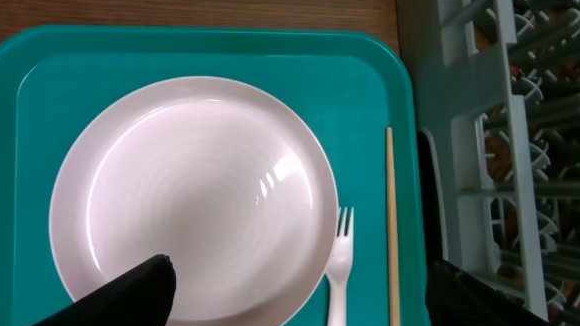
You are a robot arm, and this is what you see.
If this photo were printed and then turned round through a half circle, which side would the white bowl at (x=195, y=178) be on, left or right? Return JSON. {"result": "right"}
To put the grey dish rack at (x=511, y=40) at the image centre by sliding the object itself, should it move right or left? Return JSON. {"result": "left"}
If this photo were placed immediately to the right of another photo, would the grey dish rack at (x=511, y=40) be closer to the join than to this photo's outer edge? Return JSON. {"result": "no"}
